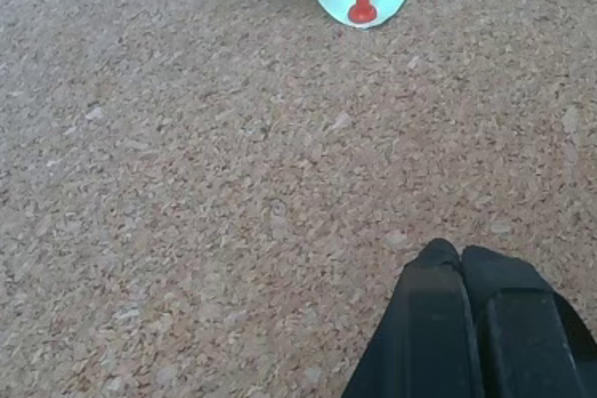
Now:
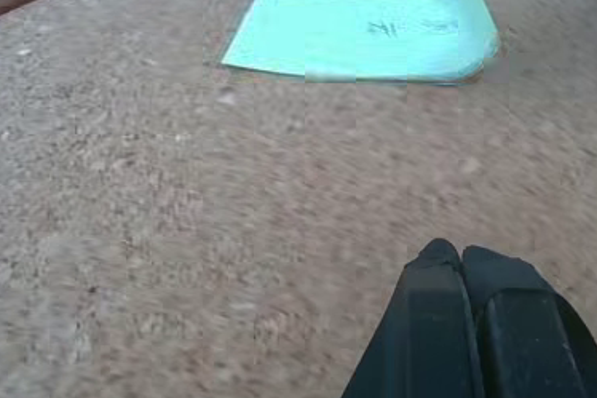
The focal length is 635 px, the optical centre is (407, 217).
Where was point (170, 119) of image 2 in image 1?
[40, 153]
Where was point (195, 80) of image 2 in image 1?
[62, 106]
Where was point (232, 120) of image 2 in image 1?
[102, 139]
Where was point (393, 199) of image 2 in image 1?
[269, 179]
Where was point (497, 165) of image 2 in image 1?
[371, 119]
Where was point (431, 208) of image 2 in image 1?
[308, 180]
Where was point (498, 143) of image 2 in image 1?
[371, 95]
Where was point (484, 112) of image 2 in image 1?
[355, 67]
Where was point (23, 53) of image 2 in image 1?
out of view
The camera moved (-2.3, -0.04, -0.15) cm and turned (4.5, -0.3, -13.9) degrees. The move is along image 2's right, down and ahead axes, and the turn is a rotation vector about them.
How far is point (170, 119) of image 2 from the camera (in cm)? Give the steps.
Match in image 1: (40, 153)
Lens distortion: small
With the camera's turn undone = (40, 153) rotated by (-4.5, 0.3, 13.9) degrees = (68, 118)
Parallax in x = 68 - 170 = -102 px
Pixels from centre = 68 - 407 = -339 px
Depth = (focal length × move right - pixels from centre × move ahead) / parallax = (635 × (-2.3) - (-339) × (-0.15)) / (-102) = (-1460.5 - 50.85) / (-102) = -1511.35 / (-102) = 14.8 cm
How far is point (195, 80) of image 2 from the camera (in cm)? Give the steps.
Match in image 1: (62, 106)
Lens distortion: small
With the camera's turn undone = (62, 106) rotated by (-4.5, 0.3, 13.9) degrees = (102, 79)
Parallax in x = 102 - 195 = -93 px
Pixels from centre = 102 - 407 = -305 px
Depth = (focal length × move right - pixels from centre × move ahead) / parallax = (635 × (-2.3) - (-305) × (-0.15)) / (-93) = (-1460.5 - 45.75) / (-93) = -1506.25 / (-93) = 16.2 cm
